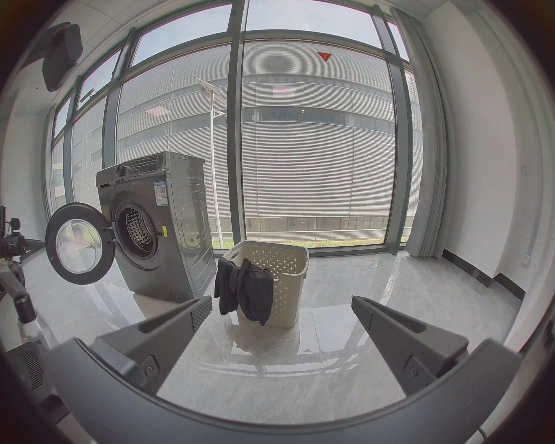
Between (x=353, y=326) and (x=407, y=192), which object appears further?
(x=407, y=192)

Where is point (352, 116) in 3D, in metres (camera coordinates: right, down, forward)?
(0.616, -0.870, 1.008)

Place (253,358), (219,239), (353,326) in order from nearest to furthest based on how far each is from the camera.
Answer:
(253,358) < (353,326) < (219,239)

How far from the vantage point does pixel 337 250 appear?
4.322ft

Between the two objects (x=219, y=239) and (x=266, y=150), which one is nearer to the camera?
(x=266, y=150)

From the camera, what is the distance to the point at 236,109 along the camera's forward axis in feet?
2.957

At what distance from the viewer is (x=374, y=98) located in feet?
3.124

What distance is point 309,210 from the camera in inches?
48.82

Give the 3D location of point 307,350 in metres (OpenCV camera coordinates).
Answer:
(0.127, 0.560, 0.521)

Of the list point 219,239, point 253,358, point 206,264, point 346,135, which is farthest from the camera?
point 219,239

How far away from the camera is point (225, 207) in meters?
1.197

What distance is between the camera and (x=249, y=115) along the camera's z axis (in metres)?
0.987

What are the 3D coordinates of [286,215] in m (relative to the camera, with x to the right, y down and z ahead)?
(0.073, -0.053, 1.244)

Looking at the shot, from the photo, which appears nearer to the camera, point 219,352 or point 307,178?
point 219,352

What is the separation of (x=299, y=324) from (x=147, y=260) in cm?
87.9

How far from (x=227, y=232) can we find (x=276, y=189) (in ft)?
1.824

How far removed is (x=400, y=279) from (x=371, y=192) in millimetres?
775

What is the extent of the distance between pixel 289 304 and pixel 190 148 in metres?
1.315

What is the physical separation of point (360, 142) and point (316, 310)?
1304 mm

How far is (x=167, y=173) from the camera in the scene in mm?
538

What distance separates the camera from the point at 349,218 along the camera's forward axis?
50.29 inches

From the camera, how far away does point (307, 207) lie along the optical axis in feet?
4.035
